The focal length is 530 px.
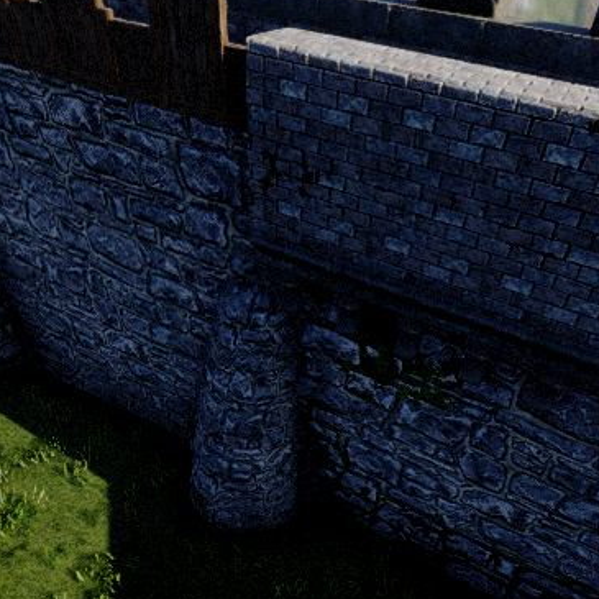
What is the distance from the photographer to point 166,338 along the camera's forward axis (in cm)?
1111

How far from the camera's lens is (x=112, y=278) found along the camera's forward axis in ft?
36.1

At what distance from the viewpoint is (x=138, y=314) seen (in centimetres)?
1118

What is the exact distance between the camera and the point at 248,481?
9.73 metres

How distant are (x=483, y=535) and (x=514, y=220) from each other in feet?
20.5

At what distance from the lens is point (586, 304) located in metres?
5.59

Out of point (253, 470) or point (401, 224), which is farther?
point (253, 470)

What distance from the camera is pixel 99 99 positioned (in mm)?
8716

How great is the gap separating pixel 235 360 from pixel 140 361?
4062 mm

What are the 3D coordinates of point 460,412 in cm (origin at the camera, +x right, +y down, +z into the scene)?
(252, 179, 791)

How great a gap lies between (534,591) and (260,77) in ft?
31.7

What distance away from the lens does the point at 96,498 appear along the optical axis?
36.2ft

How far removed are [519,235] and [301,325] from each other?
4139 millimetres

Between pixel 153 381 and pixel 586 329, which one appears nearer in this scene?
pixel 586 329

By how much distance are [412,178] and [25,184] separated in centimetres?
827

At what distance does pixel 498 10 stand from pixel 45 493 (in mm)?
12314

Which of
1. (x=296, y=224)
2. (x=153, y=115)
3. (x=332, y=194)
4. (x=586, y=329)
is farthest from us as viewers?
(x=153, y=115)

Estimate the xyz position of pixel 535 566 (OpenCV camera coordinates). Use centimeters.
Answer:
(421, 477, 869)

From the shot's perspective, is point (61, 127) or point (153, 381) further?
point (153, 381)

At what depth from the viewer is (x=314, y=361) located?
911 cm

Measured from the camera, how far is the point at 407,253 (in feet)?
21.4

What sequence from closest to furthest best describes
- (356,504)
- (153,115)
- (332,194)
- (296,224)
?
1. (332,194)
2. (296,224)
3. (153,115)
4. (356,504)

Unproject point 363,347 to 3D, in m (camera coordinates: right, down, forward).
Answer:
(1.04, 0.79, 8.33)
